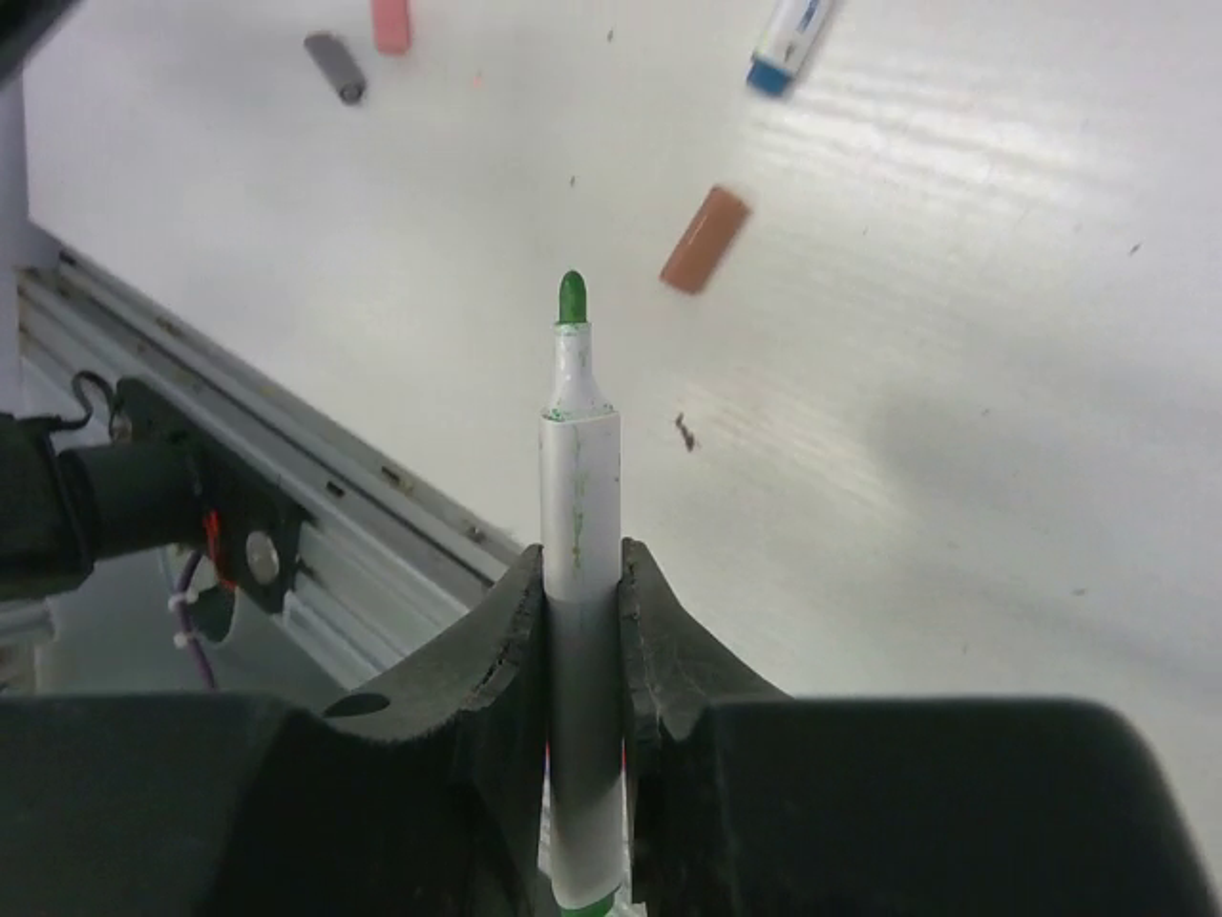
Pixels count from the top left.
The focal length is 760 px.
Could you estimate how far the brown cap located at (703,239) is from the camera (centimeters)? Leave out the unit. 21.9
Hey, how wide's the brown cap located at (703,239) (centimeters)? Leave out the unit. 1.3
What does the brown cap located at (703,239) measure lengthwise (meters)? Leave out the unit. 0.032
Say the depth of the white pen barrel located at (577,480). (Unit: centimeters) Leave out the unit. 11.1
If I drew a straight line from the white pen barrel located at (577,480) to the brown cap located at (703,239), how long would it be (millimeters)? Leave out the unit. 131
